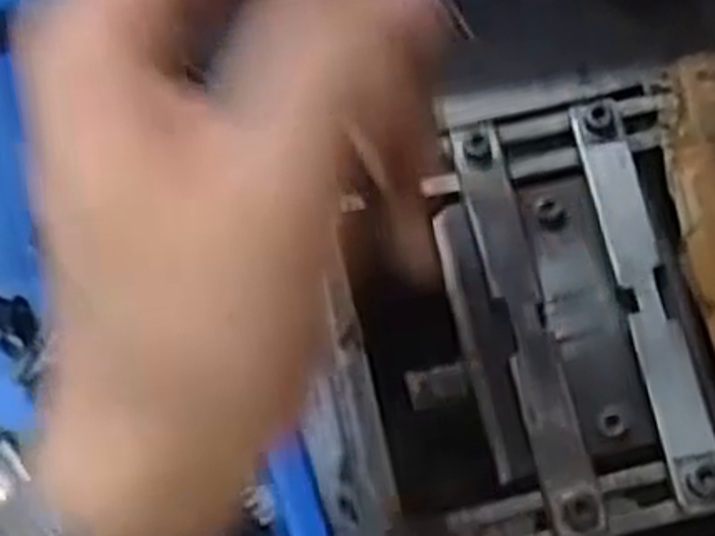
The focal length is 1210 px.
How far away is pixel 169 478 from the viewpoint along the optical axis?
0.236m

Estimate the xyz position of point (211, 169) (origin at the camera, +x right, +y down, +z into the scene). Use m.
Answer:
(-0.027, -0.018, 0.228)

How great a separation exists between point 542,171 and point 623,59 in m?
0.045

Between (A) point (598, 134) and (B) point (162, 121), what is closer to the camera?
(B) point (162, 121)

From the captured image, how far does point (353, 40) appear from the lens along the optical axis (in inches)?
9.08

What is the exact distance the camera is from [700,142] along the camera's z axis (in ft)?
1.132

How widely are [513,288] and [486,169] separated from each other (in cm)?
3.6

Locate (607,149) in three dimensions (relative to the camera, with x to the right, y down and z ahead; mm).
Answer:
(72, -34, 342)

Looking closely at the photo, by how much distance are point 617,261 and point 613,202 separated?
1.7cm

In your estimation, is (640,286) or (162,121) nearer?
(162,121)

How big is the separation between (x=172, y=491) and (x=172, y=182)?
61mm

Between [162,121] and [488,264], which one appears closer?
[162,121]

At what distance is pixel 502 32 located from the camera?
14.14 inches

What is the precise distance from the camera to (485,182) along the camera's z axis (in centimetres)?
34.1

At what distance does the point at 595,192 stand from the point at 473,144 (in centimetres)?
3.7

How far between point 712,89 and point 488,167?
0.233 feet

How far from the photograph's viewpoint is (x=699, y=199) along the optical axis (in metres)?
0.343

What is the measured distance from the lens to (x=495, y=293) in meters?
0.335

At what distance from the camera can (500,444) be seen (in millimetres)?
334

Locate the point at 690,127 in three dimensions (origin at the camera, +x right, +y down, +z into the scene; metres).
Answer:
(0.097, -0.041, 0.346)

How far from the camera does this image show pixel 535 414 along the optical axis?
323 mm
